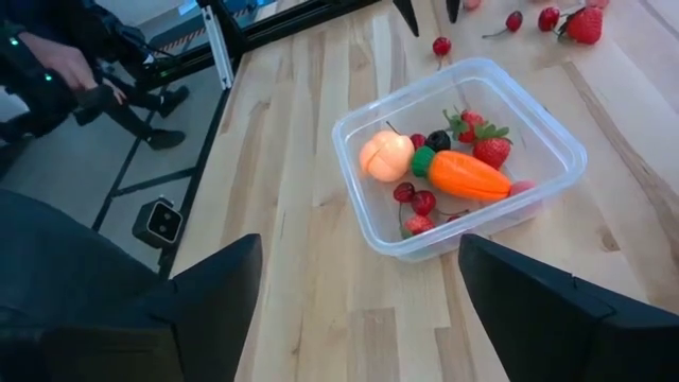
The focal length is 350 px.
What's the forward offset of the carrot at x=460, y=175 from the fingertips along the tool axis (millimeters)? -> 191mm
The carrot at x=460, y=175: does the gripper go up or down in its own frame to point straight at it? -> Down
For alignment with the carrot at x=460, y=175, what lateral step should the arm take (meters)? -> Right by 0.096m
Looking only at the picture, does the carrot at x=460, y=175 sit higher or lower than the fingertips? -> Higher
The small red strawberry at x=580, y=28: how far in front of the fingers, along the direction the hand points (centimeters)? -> 31.9cm
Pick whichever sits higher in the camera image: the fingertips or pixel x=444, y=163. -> Pixel x=444, y=163
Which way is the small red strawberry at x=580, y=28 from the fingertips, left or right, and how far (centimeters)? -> Right by 25.5cm
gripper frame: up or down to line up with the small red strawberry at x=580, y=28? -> Up
